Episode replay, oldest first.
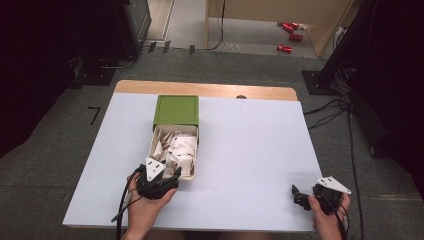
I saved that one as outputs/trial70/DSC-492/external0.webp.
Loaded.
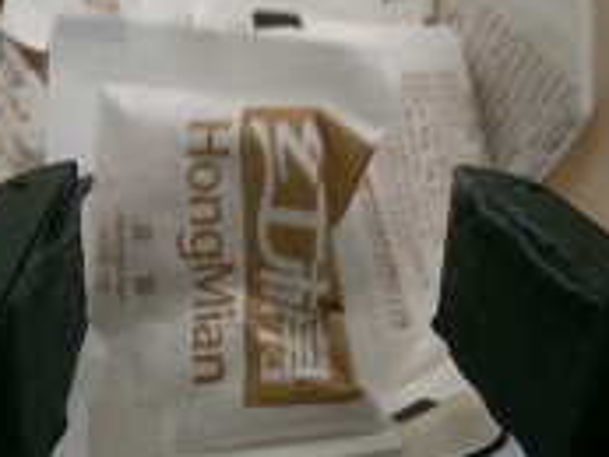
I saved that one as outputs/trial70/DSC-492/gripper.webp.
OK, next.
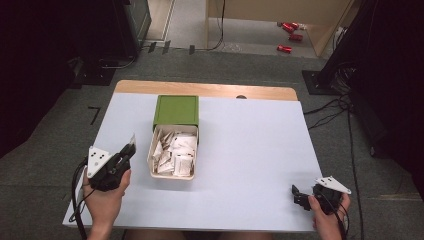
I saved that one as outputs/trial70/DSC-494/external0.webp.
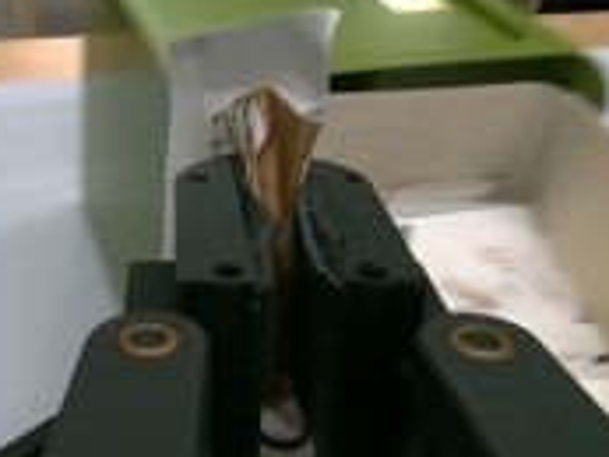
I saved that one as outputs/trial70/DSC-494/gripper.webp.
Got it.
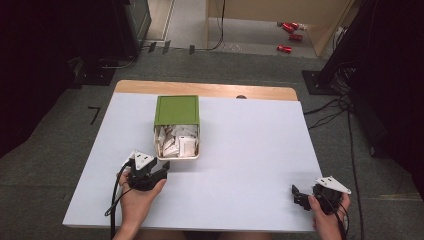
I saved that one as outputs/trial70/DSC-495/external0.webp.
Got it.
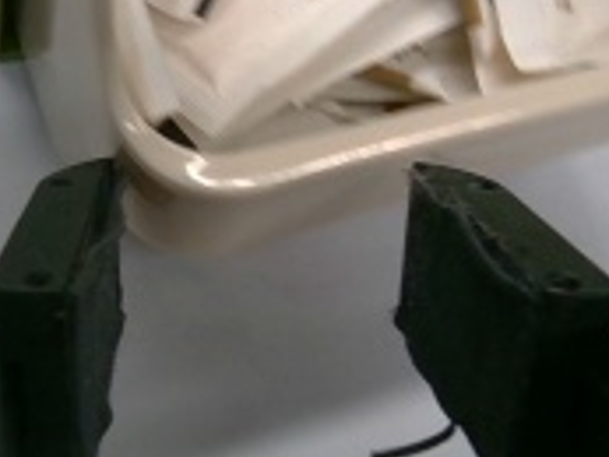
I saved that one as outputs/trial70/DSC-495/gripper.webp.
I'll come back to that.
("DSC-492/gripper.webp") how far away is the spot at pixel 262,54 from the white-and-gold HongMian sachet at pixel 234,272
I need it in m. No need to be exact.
0.03 m
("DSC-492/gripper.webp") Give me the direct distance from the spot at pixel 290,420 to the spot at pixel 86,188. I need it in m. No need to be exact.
0.04 m
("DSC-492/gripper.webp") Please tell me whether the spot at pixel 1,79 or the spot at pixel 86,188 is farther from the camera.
the spot at pixel 1,79
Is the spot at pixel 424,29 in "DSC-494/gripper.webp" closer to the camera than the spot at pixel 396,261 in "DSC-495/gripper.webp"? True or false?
false
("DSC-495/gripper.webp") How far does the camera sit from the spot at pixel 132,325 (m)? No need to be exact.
0.15 m
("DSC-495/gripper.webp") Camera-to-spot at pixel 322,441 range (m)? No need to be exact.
0.15 m
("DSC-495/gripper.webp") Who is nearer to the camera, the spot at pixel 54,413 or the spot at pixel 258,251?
the spot at pixel 54,413
